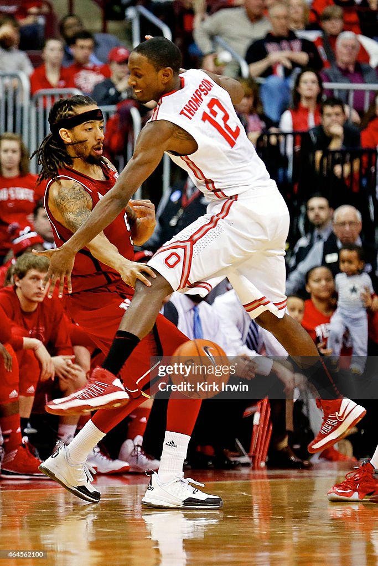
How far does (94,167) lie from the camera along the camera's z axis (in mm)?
9617

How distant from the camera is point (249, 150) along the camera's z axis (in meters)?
8.87

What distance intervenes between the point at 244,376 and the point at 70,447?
5.21m

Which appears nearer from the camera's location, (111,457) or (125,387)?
(125,387)

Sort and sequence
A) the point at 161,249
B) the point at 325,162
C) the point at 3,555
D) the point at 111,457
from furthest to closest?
1. the point at 325,162
2. the point at 111,457
3. the point at 161,249
4. the point at 3,555

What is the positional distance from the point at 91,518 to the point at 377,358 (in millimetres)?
7665

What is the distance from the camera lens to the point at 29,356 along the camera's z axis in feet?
41.4

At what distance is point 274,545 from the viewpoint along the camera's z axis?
6.55m

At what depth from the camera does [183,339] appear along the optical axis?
29.3ft

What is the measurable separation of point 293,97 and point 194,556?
1388cm

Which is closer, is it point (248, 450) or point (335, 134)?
point (248, 450)

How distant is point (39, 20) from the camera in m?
24.2

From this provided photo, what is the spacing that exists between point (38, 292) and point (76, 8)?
1352cm

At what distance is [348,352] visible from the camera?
15352 mm

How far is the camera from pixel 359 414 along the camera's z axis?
9.31 metres

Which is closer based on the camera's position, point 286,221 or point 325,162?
point 286,221

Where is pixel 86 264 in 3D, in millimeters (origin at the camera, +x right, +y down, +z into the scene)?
(-540, -97, 9258)

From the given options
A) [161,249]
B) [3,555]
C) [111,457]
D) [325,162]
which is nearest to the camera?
[3,555]

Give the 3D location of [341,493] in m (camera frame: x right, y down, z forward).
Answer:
(0.78, 1.07, 9.00)

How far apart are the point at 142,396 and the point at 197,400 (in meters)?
0.42

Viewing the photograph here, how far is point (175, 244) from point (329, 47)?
15001 mm

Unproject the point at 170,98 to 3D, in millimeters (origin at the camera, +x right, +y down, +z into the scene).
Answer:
(-87, -882, 8437)

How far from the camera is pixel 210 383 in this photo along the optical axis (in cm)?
922
